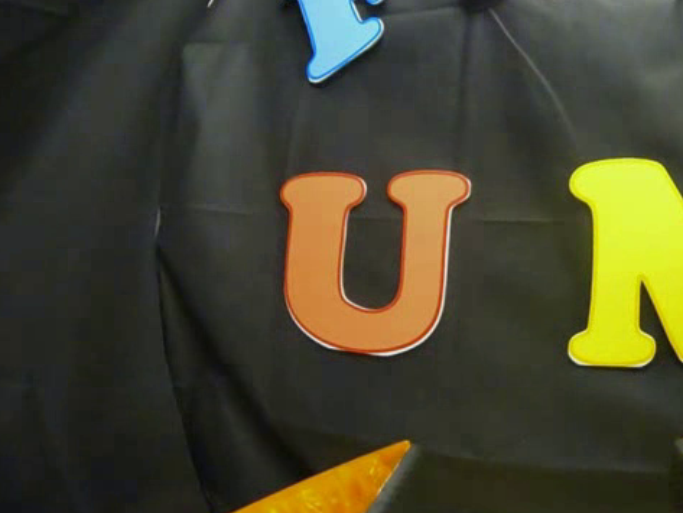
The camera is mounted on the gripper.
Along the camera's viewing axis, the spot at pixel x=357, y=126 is 418 mm out.
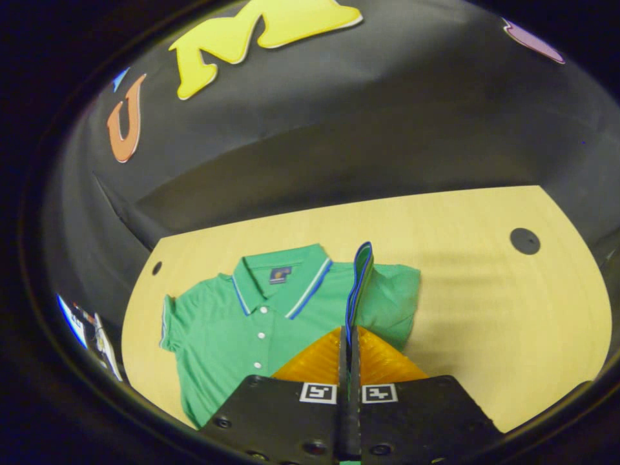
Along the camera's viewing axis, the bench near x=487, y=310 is 155 mm out.
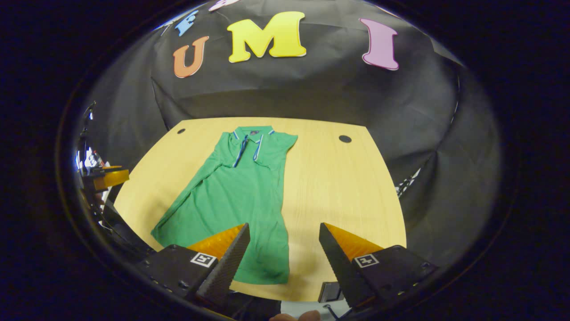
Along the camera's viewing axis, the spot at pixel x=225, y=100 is 643 mm out.
